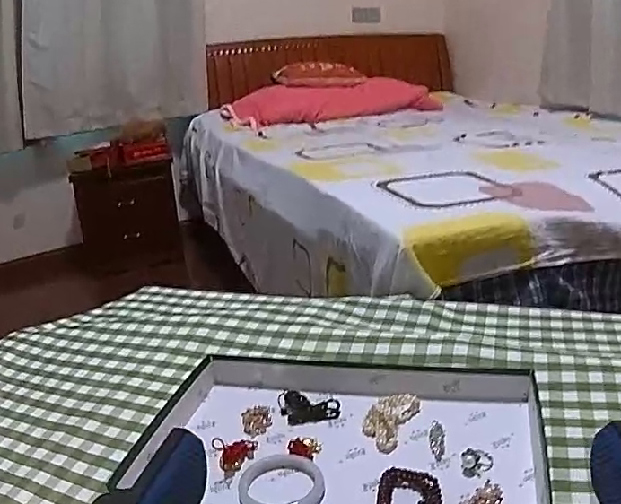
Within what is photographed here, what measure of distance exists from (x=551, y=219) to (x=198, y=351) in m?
0.582

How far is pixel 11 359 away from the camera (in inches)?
26.09

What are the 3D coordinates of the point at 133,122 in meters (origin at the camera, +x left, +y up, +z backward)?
(0.833, 0.601, -2.420)

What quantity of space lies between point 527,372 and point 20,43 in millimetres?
2562

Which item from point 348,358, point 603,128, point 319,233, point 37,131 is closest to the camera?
point 348,358

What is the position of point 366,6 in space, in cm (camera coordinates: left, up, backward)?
(-27.1, 136.5, -283.3)

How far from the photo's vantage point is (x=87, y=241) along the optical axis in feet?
7.530

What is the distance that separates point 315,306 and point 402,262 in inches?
5.41

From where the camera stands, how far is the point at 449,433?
0.455 metres

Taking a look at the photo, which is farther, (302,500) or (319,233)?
(319,233)

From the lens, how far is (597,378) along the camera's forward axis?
495mm

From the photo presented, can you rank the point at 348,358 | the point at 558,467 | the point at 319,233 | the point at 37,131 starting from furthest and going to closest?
1. the point at 37,131
2. the point at 319,233
3. the point at 348,358
4. the point at 558,467

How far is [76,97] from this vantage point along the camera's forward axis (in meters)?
2.345

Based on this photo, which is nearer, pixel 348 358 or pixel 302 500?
pixel 302 500

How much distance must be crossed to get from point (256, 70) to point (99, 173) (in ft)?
3.114

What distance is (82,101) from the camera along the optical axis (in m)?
2.364

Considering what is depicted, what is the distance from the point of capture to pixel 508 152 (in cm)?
136.5

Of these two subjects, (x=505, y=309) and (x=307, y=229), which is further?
(x=307, y=229)

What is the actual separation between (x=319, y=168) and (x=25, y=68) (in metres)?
1.755

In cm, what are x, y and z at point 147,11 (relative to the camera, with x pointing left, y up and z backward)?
(80.0, 113.5, -235.6)

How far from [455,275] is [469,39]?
2.432 m

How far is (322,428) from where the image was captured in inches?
19.09

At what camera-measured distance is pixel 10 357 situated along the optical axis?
0.668 metres
